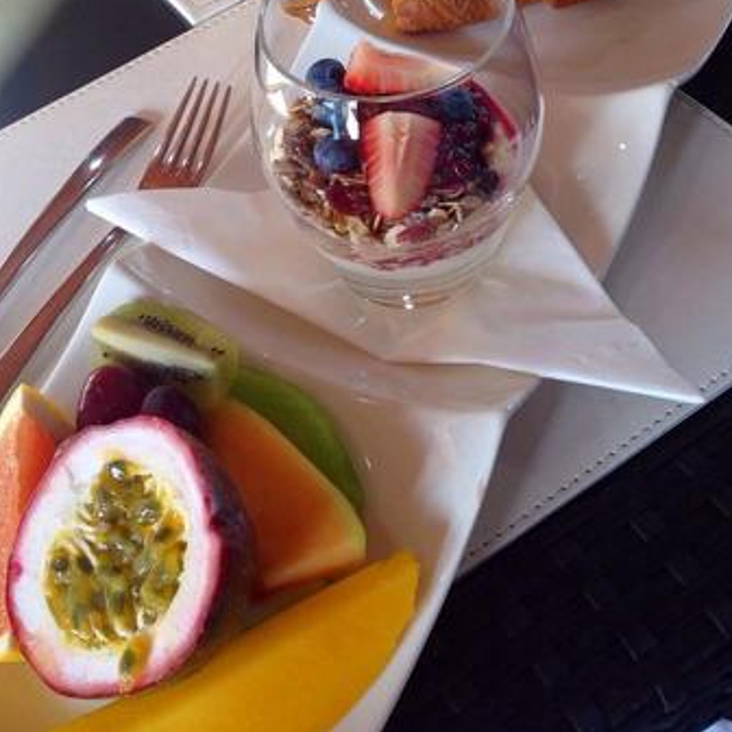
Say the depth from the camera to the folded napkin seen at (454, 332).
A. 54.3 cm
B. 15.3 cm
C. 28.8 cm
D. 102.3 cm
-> A
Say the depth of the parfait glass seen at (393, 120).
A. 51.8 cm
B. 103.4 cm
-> A
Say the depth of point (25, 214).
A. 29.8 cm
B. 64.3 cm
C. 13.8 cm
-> B
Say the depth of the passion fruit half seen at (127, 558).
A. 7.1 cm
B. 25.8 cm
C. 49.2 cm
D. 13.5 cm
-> C
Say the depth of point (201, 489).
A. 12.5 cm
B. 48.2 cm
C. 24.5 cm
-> B
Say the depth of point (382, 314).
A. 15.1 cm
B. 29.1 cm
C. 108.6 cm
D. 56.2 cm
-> D
